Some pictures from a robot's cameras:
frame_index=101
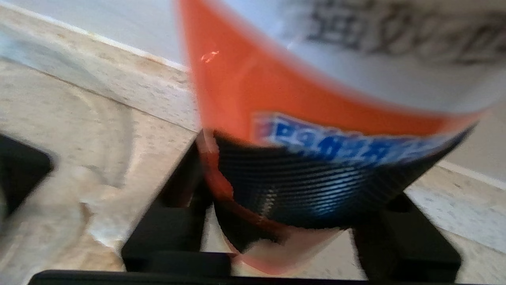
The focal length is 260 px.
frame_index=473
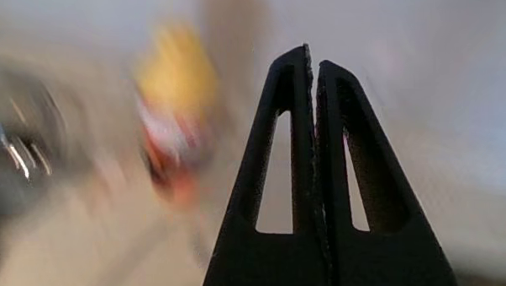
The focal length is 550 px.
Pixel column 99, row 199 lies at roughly 539 mm from the camera.
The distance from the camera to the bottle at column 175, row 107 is 378 mm.
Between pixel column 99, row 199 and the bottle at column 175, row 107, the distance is 204 mm.
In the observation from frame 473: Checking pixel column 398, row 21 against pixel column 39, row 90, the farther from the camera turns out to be pixel column 39, row 90.
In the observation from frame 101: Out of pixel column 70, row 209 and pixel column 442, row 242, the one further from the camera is pixel column 70, row 209.
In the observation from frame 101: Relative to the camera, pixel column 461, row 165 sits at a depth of 155 mm.
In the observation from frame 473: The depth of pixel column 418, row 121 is 570 mm.
